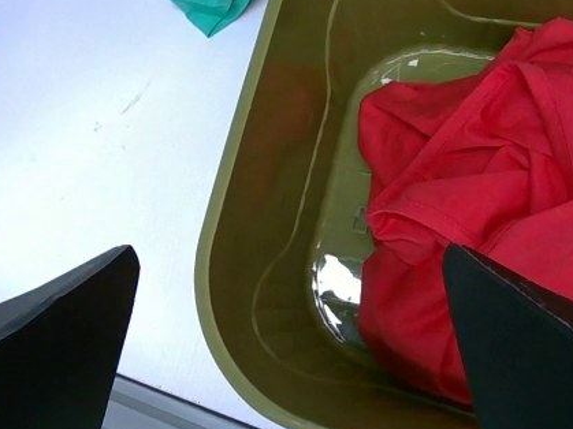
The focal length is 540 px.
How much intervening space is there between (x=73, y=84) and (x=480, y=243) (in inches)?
16.90

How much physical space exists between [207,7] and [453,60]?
8.74 inches

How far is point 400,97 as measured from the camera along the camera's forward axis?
361 mm

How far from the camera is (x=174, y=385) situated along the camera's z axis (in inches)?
17.34

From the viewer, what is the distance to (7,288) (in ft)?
1.67

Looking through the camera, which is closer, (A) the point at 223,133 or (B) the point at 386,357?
(B) the point at 386,357

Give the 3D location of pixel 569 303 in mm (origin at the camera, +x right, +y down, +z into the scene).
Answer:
(53, 17, 100)

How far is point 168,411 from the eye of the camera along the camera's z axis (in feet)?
1.43

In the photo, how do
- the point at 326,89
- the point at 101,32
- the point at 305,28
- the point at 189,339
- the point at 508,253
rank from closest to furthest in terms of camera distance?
the point at 508,253
the point at 305,28
the point at 326,89
the point at 189,339
the point at 101,32

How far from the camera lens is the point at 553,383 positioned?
8.9 cm

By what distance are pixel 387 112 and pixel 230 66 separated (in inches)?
7.13

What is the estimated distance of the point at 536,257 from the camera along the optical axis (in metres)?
0.26

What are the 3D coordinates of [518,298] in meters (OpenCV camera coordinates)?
(0.044, 0.016, 0.101)

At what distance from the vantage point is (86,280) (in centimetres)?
11.6

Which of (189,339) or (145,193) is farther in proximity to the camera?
(145,193)

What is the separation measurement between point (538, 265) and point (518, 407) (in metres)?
0.18

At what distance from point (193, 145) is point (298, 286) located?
174mm

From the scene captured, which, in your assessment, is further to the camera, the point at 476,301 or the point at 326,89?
the point at 326,89

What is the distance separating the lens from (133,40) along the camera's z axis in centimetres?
51.8

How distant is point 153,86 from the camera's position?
50.0 centimetres

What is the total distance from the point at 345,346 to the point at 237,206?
0.501 ft

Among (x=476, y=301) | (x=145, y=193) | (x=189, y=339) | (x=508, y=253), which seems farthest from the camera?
(x=145, y=193)

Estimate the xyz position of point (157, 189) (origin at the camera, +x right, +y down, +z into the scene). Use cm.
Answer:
(-11.5, -2.3, 47.9)
